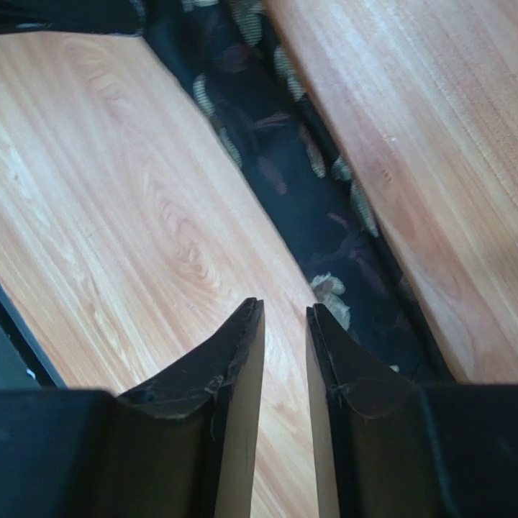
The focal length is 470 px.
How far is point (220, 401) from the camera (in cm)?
7.2
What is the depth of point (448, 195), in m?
0.160
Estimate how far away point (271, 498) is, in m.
0.255
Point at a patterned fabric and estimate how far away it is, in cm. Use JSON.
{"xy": [212, 38], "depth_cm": 17.3}
